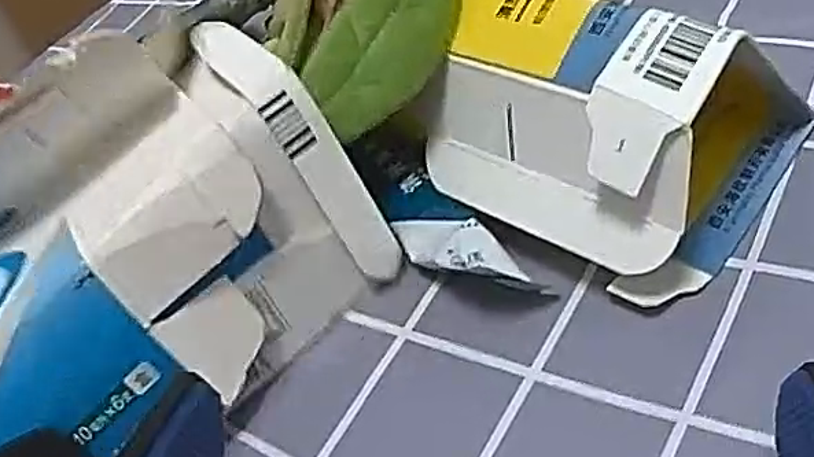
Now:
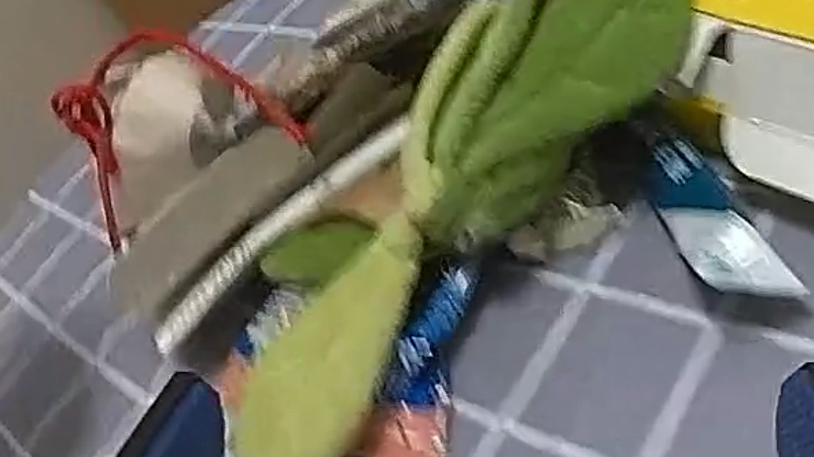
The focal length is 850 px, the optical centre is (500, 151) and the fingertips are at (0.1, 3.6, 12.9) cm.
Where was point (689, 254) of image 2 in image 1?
[430, 264]
